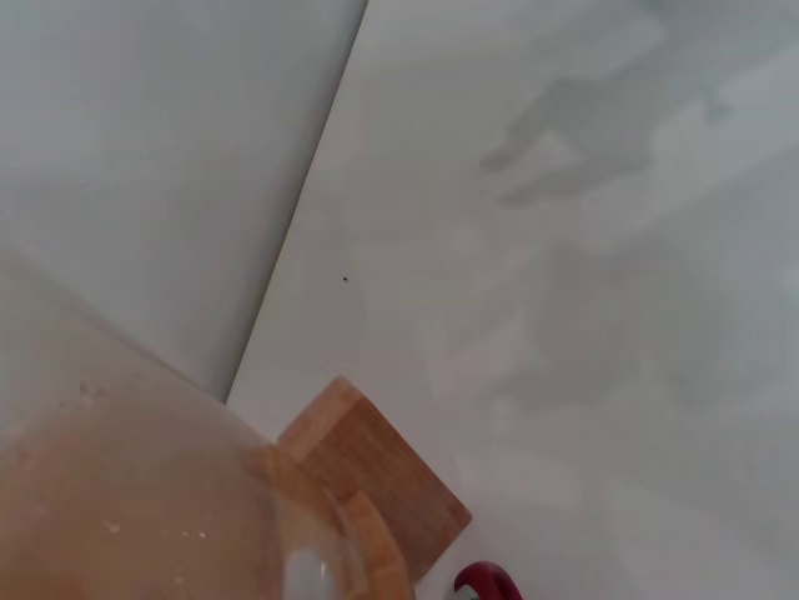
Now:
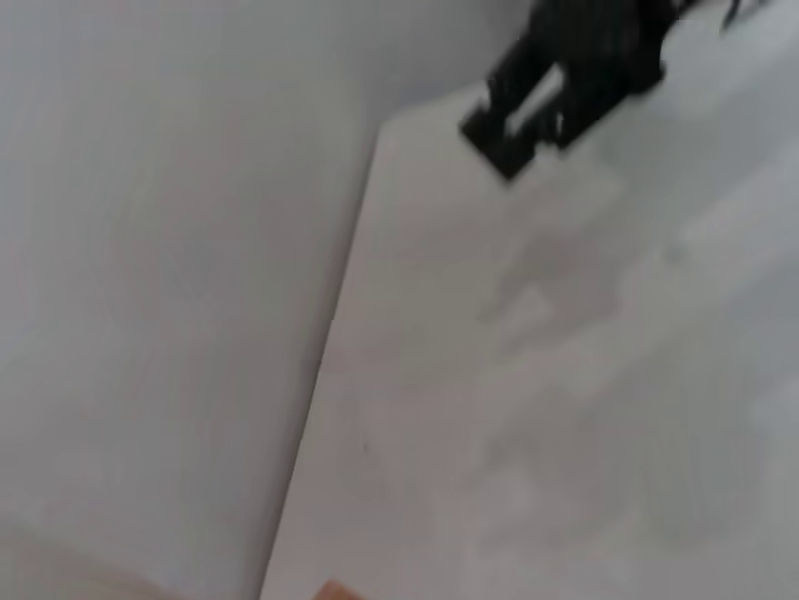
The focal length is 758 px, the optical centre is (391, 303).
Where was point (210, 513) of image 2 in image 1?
[170, 336]
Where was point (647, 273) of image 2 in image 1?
[681, 131]
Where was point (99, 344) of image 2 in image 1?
[58, 121]
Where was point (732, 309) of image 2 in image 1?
[772, 177]
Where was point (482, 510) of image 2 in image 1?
[472, 362]
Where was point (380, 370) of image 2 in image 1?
[368, 211]
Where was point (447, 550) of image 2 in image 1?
[430, 399]
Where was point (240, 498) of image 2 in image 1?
[203, 326]
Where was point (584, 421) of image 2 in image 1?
[595, 281]
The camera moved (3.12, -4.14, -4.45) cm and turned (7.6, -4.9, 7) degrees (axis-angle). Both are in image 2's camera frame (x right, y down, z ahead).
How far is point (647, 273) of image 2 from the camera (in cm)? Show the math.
Match in image 1: (681, 131)
Lens distortion: small
Corrected for the turn = (681, 131) rotated by (-7.6, 4.9, -7) degrees = (732, 192)
Shift in x = 732 - 647 = 85 px
Pixels from centre = 732 - 391 = 341 px
Depth = (focal length * move right - pixels from centre * move ahead) / shift = (758 * 3.12 - 341 * (-4.45)) / 85 = (2364.96 - (-1517.45)) / 85 = 3882.41 / 85 = 45.7 cm
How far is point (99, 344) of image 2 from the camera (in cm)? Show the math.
Match in image 1: (58, 121)
Lens distortion: small
Corrected for the turn = (58, 121) rotated by (-7.6, 4.9, -7) degrees = (126, 264)
Shift in y = 264 - 344 = -80 px
Pixels from centre = 264 - 303 = -39 px
Depth = (focal length * move down - pixels from centre * move ahead) / shift = (758 * (-4.14) - (-39) * (-4.45)) / (-80) = (-3138.12 - 173.55) / (-80) = -3311.67 / (-80) = 41.4 cm
